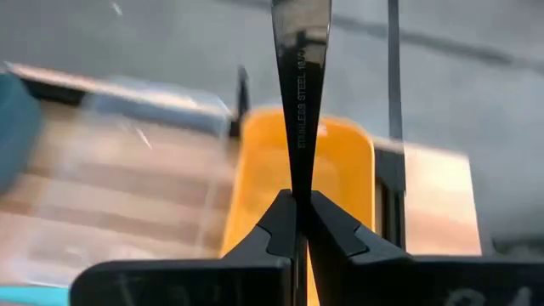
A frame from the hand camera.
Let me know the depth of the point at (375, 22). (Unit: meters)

1.758

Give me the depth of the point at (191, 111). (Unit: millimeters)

341

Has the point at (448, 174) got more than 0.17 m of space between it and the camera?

yes

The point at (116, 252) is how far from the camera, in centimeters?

29.6

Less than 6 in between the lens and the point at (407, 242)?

no

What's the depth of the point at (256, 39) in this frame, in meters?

1.554

